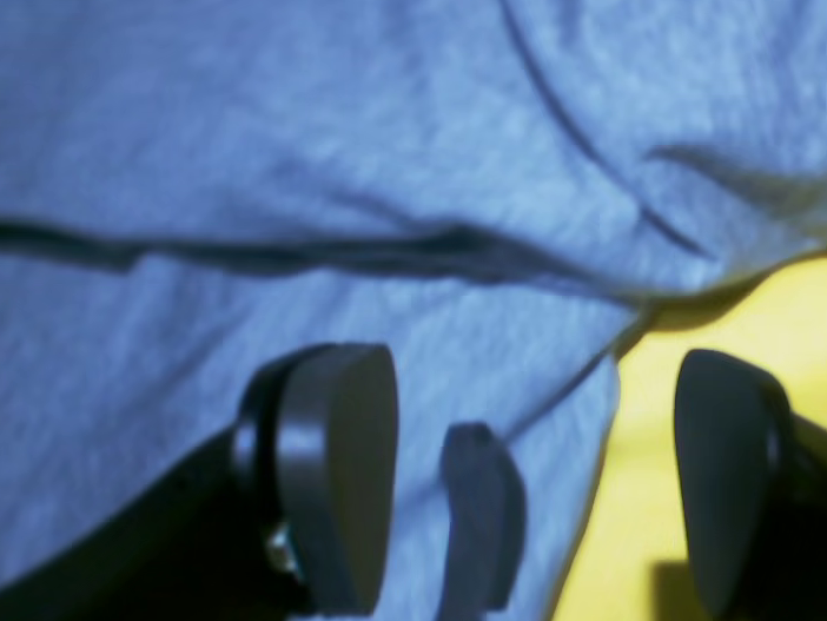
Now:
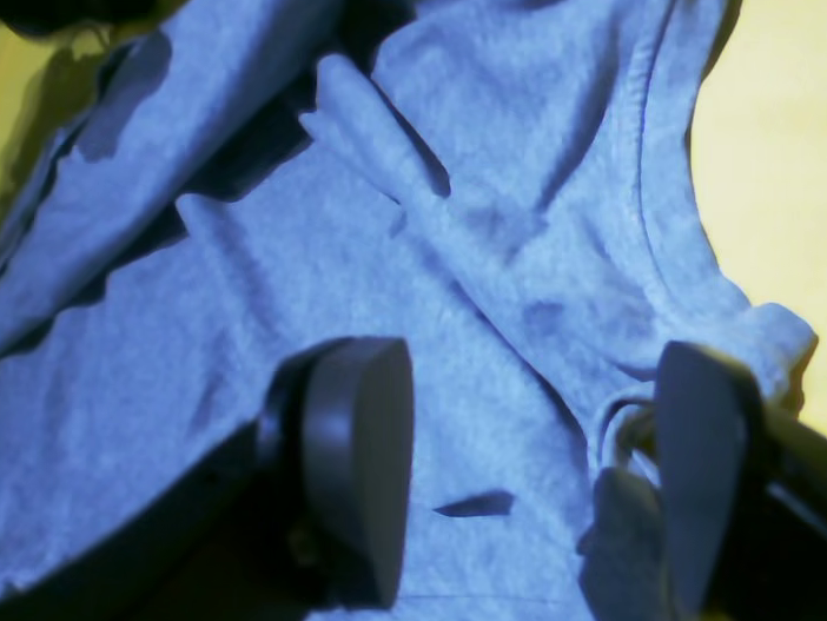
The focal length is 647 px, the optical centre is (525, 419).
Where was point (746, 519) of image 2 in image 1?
on the gripper
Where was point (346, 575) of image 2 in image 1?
on the gripper
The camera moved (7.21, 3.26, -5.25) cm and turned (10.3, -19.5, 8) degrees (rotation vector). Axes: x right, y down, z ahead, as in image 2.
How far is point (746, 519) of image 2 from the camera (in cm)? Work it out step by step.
Same point in image 1: it moves with the camera, so can't triangulate
Depth: about 8.3 cm
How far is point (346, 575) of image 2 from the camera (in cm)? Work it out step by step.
Same point in image 1: it moves with the camera, so can't triangulate
Depth: about 9.4 cm
